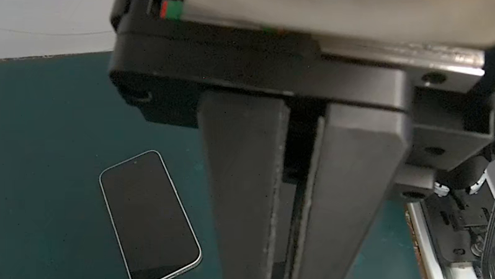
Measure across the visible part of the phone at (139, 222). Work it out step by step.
Actual size ≈ 7.2 cm
Edges: (114, 233), (181, 206)
Size in the image = sqrt((181 - 114)^2 + (233 - 206)^2) = 72 px
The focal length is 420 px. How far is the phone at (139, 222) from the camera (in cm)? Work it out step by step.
Distance = focal length * actual size / size in the image = 420 * 7.2 / 72 = 42.0 cm
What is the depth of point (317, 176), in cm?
9.7
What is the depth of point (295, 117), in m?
0.11
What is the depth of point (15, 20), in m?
0.62
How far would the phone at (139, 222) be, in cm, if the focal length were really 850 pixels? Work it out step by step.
Distance = focal length * actual size / size in the image = 850 * 7.2 / 72 = 85.0 cm
